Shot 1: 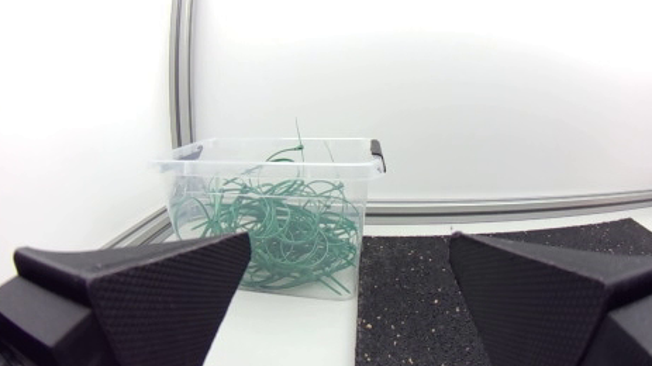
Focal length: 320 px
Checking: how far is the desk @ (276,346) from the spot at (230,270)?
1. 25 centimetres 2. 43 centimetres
1
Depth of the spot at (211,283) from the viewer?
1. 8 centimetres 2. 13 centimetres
1
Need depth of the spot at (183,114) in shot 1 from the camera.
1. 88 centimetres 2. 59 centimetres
2
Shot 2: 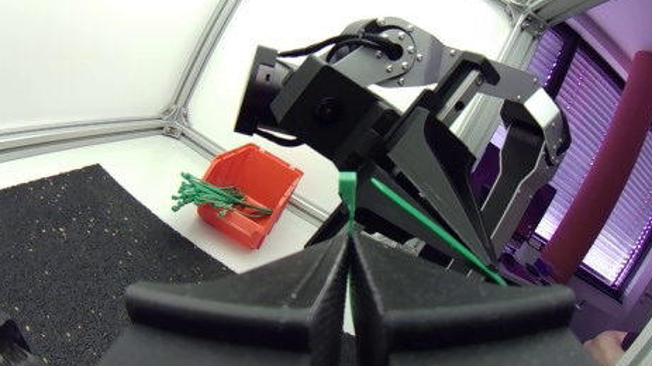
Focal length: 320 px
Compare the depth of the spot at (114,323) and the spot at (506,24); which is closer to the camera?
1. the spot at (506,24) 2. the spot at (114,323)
2
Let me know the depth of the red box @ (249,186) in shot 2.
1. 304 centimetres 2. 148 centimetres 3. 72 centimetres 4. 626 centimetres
3
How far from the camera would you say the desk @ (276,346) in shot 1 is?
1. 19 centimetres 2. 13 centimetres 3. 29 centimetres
3
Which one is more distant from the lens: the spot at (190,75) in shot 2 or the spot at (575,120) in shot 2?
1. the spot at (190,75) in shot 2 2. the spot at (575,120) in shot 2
2
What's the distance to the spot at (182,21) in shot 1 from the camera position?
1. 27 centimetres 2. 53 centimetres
2
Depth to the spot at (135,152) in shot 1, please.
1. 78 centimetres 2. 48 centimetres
2
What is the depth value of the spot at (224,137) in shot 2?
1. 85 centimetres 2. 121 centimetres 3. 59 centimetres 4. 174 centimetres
1
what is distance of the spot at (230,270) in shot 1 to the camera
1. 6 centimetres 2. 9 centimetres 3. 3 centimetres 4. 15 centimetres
2
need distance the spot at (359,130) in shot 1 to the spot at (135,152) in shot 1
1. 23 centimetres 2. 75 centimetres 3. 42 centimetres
3
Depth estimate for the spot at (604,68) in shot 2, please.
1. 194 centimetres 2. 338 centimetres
1
